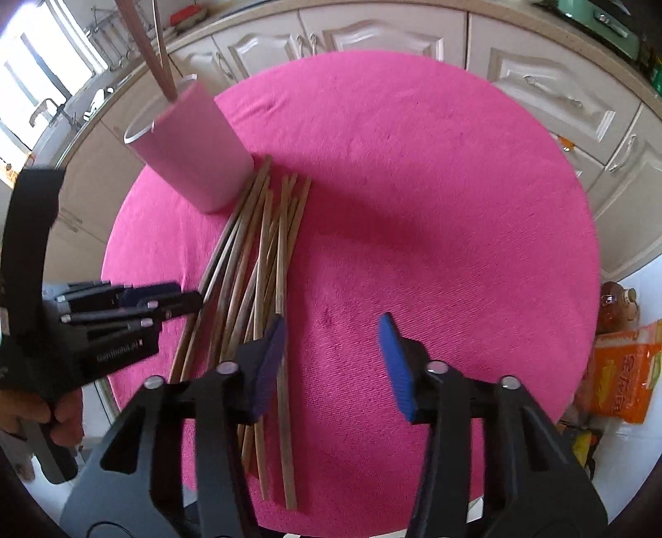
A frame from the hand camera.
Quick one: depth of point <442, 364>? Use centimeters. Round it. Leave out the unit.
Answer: 8
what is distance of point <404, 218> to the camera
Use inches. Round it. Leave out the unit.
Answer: 7
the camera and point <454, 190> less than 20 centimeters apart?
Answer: yep
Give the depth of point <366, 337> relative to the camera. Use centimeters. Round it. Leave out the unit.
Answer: 15
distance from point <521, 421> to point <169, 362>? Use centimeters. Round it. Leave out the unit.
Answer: 23
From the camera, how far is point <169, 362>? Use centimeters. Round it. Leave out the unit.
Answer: 17
